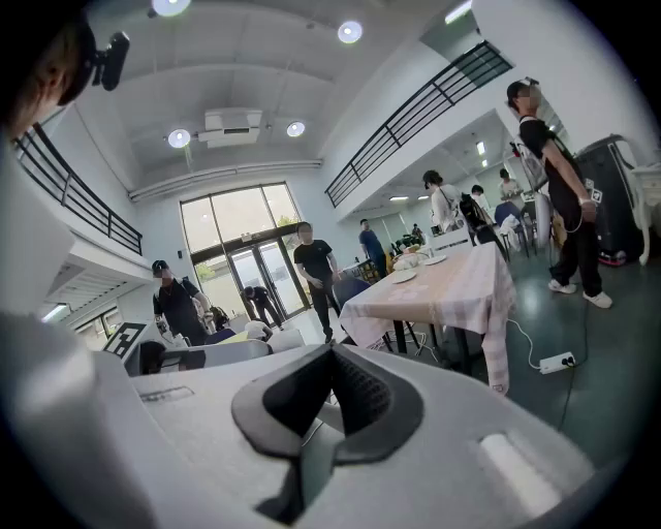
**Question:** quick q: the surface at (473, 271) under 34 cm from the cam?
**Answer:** no

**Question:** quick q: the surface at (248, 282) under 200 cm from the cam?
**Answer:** no

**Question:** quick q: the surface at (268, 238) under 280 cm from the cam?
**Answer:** no

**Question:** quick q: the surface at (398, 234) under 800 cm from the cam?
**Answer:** yes

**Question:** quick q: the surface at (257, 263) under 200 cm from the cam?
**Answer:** no

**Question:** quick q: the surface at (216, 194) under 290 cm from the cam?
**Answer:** no

